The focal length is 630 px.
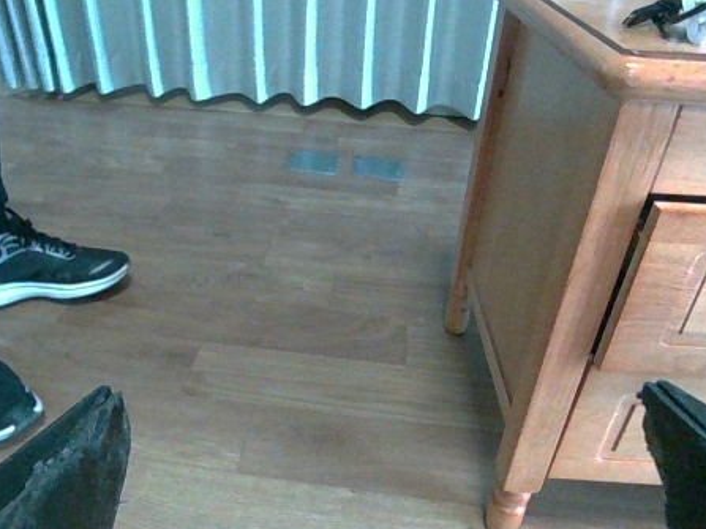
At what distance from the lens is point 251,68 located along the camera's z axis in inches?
70.09

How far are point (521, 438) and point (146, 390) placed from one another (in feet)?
1.653

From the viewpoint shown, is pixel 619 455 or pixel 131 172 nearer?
pixel 619 455

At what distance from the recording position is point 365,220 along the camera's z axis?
1300 mm

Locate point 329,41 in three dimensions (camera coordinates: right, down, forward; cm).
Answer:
(-6.7, -61.1, 174.8)

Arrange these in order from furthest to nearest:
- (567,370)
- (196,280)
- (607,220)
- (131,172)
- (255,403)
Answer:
(131,172), (196,280), (255,403), (567,370), (607,220)

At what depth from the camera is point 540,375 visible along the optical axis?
538 millimetres

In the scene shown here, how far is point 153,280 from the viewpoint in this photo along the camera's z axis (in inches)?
41.66

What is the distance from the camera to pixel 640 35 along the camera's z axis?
0.431m

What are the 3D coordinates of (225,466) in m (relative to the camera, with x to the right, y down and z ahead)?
(-0.153, 0.241, 0.734)

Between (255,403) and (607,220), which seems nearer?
(607,220)

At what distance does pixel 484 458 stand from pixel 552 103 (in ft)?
1.427

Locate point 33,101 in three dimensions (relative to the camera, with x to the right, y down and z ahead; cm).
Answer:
(-91.9, -46.9, 177.0)

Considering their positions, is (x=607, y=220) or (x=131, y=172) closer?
(x=607, y=220)

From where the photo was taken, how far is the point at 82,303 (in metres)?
0.983

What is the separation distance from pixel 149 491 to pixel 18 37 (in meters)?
1.544

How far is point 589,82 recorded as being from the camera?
465 millimetres

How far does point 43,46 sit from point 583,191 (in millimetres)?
1733

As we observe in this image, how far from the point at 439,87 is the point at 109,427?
1.832m

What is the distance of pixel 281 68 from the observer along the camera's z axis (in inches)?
70.61

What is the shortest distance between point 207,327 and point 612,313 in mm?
631

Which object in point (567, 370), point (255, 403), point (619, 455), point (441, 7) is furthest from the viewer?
point (441, 7)

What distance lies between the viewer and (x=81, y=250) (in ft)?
3.341
